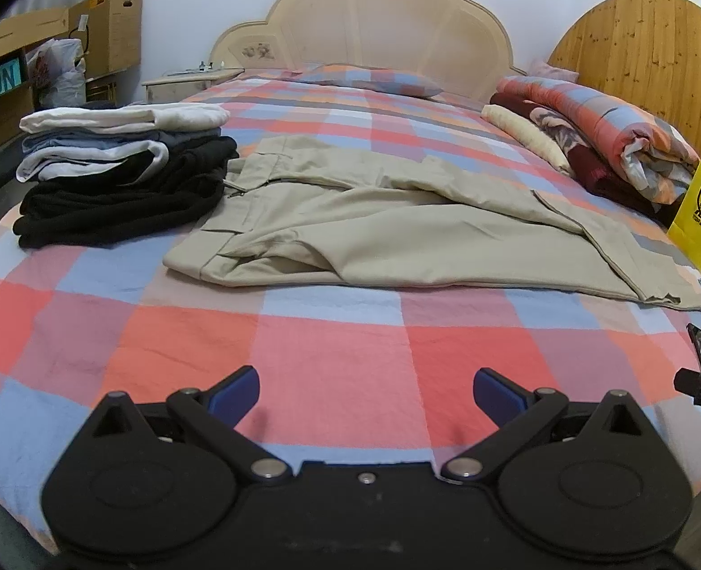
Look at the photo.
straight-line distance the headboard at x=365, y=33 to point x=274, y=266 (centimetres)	170.4
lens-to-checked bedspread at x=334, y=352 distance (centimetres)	21.0
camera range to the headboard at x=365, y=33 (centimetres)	136.4
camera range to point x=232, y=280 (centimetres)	24.5
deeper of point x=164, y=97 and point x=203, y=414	point x=164, y=97
